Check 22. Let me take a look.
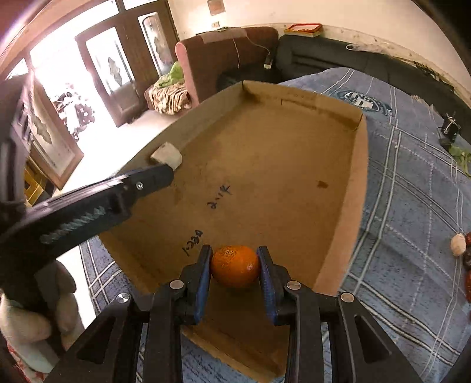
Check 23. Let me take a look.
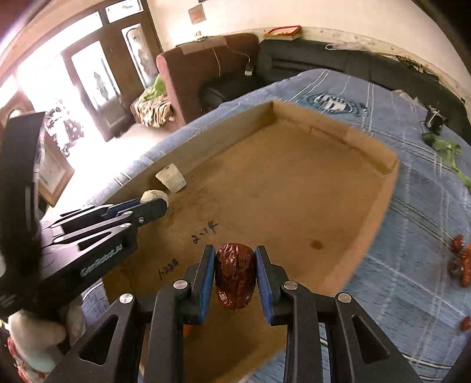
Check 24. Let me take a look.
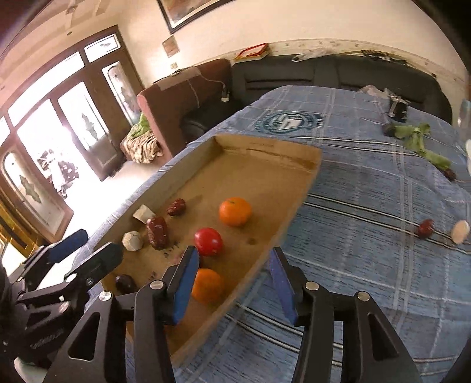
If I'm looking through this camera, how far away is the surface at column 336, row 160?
about 22.6 centimeters
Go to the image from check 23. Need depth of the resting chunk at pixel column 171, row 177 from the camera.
about 18.9 centimeters
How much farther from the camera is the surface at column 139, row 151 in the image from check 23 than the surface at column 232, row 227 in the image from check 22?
165.5 centimeters
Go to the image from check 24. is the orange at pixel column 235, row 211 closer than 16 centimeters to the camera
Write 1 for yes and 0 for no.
0
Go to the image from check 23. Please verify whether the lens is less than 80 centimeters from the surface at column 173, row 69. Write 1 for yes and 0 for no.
0
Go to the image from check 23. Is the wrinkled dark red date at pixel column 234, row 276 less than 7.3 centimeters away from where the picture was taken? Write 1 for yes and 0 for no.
0
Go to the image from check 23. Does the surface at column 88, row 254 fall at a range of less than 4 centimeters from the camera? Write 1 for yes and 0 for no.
0
